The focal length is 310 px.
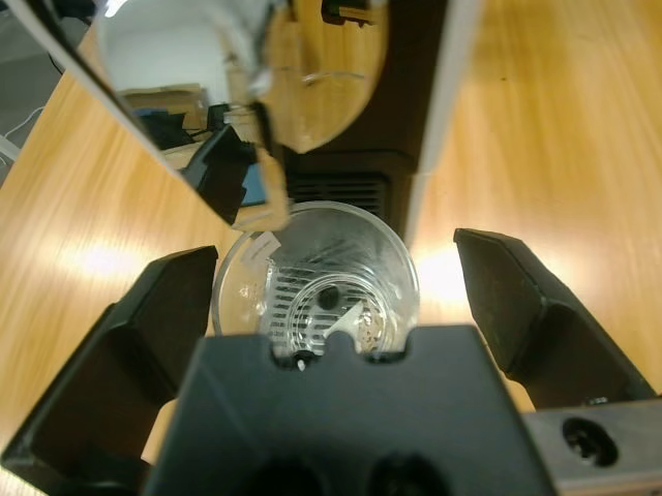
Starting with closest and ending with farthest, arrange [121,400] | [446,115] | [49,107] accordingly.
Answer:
[121,400] < [446,115] < [49,107]

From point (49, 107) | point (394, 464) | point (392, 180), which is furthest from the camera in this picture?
point (49, 107)

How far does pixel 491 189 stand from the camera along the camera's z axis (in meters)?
0.230

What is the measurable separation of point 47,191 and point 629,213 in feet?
1.624

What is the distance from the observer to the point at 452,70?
0.252 ft

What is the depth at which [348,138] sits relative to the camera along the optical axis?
0.097 metres

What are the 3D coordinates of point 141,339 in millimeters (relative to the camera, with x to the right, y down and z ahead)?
(-46, 17, 72)

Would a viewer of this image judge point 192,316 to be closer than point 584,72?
Yes

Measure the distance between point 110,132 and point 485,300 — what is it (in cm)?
38.2

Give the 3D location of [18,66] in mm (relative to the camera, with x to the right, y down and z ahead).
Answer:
(-1851, -1167, 1665)

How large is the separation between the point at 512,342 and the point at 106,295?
0.283 m

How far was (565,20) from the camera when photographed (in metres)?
0.280

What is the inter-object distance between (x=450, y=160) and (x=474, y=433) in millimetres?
239

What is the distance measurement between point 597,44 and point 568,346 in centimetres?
34.4

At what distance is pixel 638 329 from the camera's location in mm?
183

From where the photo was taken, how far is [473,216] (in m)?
0.225

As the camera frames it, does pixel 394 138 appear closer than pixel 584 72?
Yes

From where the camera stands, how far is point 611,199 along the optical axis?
214 millimetres

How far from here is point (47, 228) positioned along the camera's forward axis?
277 millimetres

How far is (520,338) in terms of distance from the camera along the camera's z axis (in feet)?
0.253

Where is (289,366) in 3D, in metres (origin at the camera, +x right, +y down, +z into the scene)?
(-0.008, 0.017, 0.053)

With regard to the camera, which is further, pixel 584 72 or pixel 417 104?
pixel 584 72

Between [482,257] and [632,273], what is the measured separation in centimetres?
17.2
